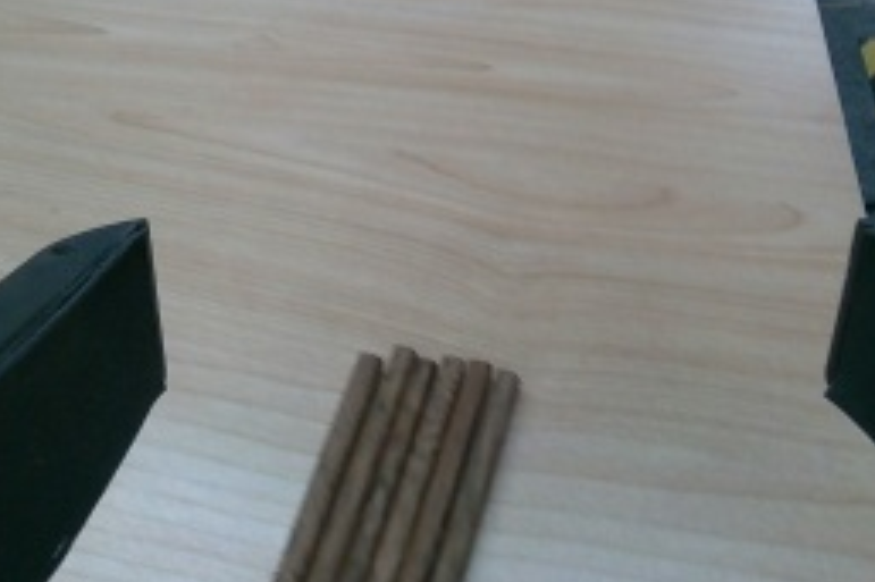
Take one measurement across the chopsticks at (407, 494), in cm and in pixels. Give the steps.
Real size ≈ 4.2 cm
Edge pixels: (319, 468), (482, 517)
Size in the image = √((482 - 319)² + (517 - 468)²) = 170 px
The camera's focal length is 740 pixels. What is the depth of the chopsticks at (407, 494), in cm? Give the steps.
Depth = focal length · real size / size in the image = 740 · 4.2 / 170 = 18.3 cm
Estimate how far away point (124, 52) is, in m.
0.323
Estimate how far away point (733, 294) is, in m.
0.226
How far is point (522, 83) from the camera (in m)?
0.299
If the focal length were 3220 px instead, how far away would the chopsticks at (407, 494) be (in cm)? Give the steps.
Depth = focal length · real size / size in the image = 3220 · 4.2 / 170 = 79.6 cm
